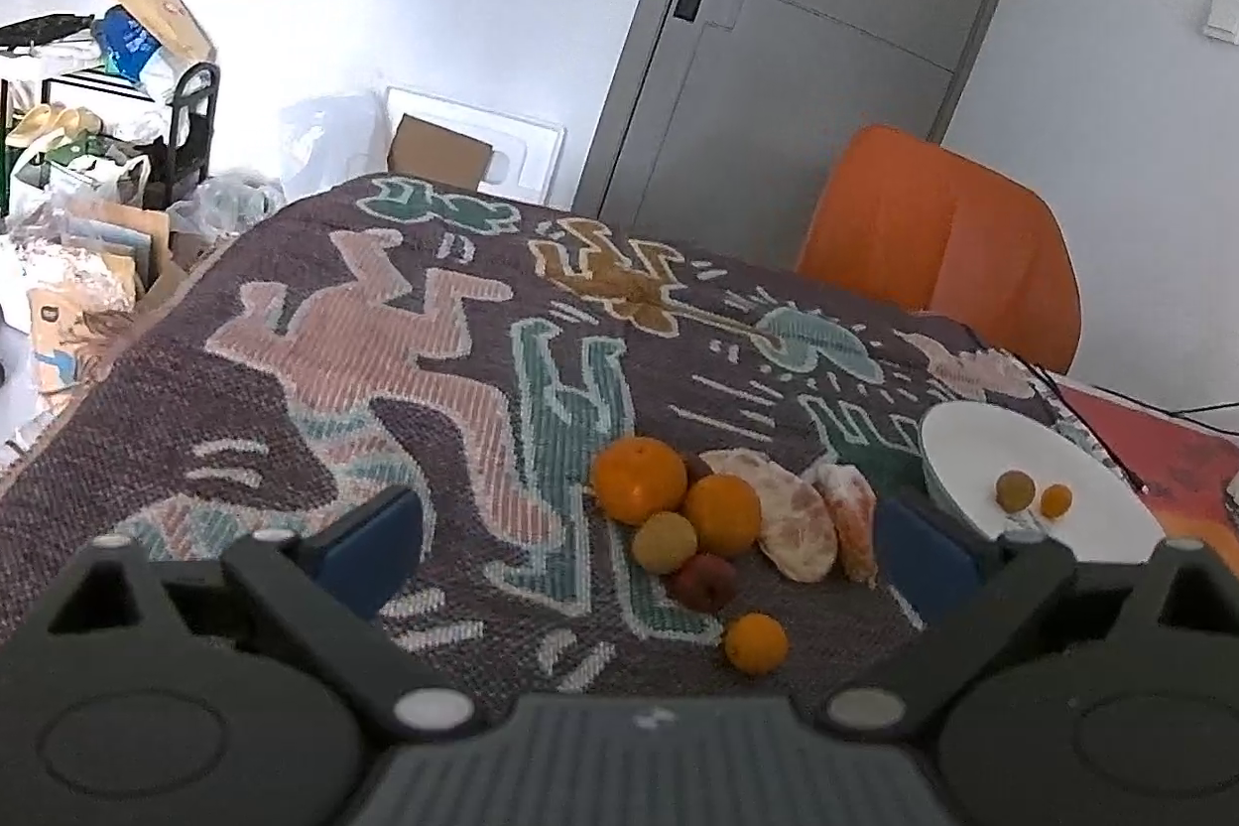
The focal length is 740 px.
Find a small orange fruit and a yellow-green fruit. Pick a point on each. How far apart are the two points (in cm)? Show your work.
Small orange fruit: at (756, 641), depth ≈ 26.1 cm
Yellow-green fruit: at (664, 542), depth ≈ 29.3 cm
Gap across the image ≈ 4.7 cm
Depth gap = 29.3 - 26.1 = 3.2 cm
Straight-line distance = sqrt(gap across the image^2 + depth gap^2) = sqrt(4.7^2 + 3.2^2) = 5.7 cm
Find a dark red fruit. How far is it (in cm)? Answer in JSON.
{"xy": [703, 582], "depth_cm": 28.5}
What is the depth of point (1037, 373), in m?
0.690
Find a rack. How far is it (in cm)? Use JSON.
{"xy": [96, 103], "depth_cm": 140.8}
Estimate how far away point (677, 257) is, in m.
0.640
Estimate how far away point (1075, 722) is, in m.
0.051
